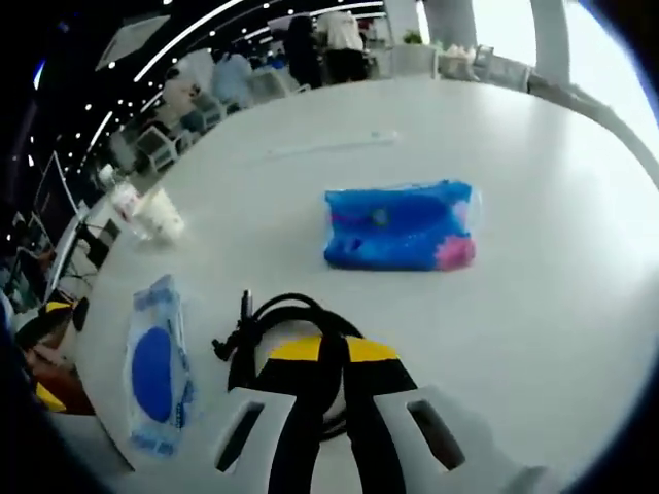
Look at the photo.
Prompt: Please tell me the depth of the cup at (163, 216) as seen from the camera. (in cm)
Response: 25.6 centimeters

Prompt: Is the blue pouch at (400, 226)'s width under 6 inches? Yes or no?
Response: yes

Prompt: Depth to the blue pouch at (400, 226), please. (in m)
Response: 0.184 meters

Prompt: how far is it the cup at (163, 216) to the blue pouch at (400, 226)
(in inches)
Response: 12.8 inches

